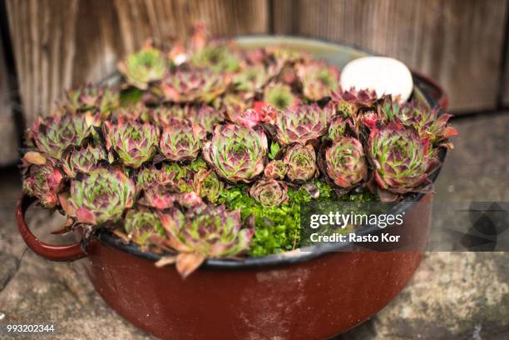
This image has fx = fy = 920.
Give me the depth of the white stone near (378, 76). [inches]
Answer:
~29.3 in
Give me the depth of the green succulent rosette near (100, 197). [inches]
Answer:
~24.5 in
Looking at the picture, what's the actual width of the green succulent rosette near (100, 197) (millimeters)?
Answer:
~50 mm
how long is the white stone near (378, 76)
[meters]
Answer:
~0.059 m
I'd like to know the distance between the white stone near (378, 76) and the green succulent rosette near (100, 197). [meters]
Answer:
~0.256 m
